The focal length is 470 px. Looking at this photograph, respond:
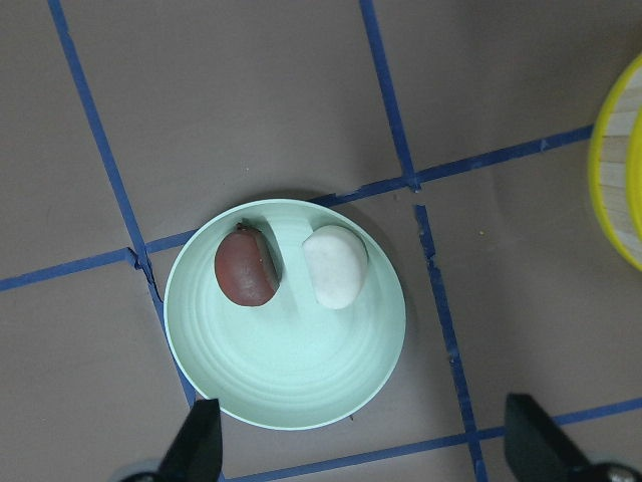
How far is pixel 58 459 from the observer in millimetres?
457

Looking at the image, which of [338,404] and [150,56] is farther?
[338,404]

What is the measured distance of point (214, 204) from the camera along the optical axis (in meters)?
0.398

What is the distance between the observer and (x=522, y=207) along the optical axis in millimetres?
381

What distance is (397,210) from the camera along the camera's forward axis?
38.9cm

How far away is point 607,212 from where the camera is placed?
1.183 ft

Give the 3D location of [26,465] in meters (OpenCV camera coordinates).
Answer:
(-0.296, 0.222, 0.461)

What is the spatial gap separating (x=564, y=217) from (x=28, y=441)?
538mm

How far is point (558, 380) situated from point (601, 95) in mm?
239

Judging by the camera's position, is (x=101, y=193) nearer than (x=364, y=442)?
Yes

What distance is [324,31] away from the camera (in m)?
0.365

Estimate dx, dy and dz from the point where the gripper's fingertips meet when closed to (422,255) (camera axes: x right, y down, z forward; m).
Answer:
(0.072, -0.047, 0.235)

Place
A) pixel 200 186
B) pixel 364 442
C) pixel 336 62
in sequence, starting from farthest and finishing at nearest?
pixel 364 442 → pixel 200 186 → pixel 336 62

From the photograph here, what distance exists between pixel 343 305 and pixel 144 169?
0.669ft

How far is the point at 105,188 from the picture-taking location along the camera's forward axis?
401 mm

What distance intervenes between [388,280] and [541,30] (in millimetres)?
225

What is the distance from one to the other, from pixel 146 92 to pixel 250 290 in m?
0.184

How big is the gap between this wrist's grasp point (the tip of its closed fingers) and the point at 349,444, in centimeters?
30.4

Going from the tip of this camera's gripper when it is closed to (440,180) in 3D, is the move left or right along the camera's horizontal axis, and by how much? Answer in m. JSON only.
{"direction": "right", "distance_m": 0.084}

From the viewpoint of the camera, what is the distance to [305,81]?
14.69 inches

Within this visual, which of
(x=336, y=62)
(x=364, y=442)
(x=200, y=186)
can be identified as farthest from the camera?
(x=364, y=442)

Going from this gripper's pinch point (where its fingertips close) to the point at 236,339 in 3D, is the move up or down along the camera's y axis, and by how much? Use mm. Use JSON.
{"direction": "down", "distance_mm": 29}

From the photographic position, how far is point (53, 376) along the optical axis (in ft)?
1.442

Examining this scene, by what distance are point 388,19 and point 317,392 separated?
316 millimetres

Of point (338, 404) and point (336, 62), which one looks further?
point (338, 404)

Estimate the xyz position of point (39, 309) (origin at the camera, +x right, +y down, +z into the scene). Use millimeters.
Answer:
(-261, 61, 427)

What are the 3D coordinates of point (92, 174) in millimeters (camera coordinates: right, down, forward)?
(-198, -59, 399)
